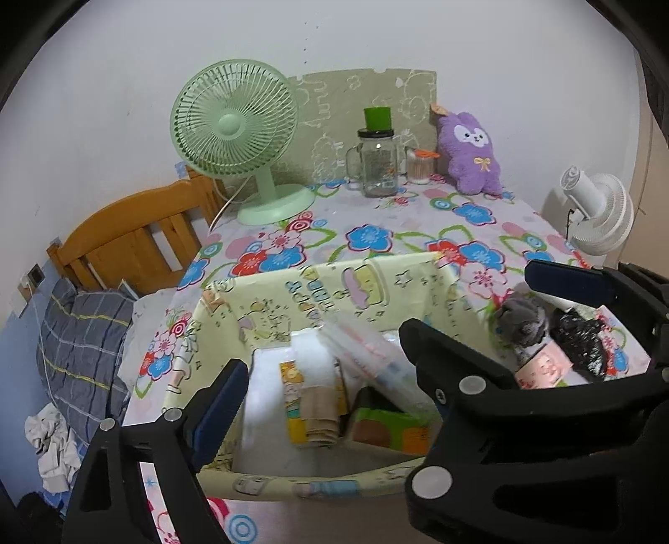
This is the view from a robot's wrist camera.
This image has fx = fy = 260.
Find the real distance, not the image one, between the beige cloth near (312,408) and the white pack near (268,402). Report lengths in millimeters. Just the number.
Answer:
78
distance the green pack near (389,427) and the pale yellow fabric bin near (318,289)
Report lengths in millimeters. Just the number.
Answer:
116
Taking depth into account, what's the distance between the point at (407,188) and the grey sock near (523,322), in millimeters? Just the number.
Answer:
420
What depth would a depth sensor at the camera report for the grey sock near (523,322), in millimeters? Just the number.
Answer:
201
Relative to the green pack near (389,427), how far back does the white pack near (268,402) sit, in millimeters? Just the number.
Answer:
63
